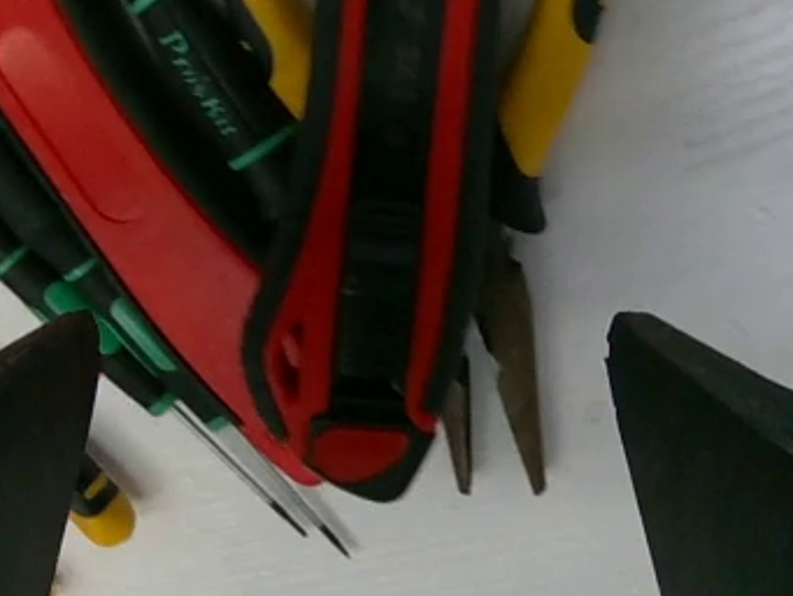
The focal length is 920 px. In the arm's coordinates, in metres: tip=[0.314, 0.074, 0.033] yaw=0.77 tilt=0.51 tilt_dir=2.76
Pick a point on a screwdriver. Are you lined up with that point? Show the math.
Screwdriver: pixel (222, 89)
Where the gripper would land: (358, 321)
Gap right in the image ≈ -0.031 m
Gap up in the image ≈ 0.033 m
Image right, in the arm's axes = (cos(yaw), sin(yaw)) = (cos(0.77), sin(0.77)) = (0.718, 0.696)
Image up, in the arm's axes = (-sin(yaw), cos(yaw)) = (-0.696, 0.718)
Move = gap right · image right + gap up · image up = -0.031 · (0.718, 0.696) + 0.033 · (-0.696, 0.718) = (-0.045, 0.002) m
Target = tip + move = (0.314, 0.074) + (-0.045, 0.002) = (0.269, 0.076) m
Length of the move = √((-0.045)² + 0.002²) = 0.045 m
Lined up (within 0.02 m)? 0.045 ≥ 0.02, so no
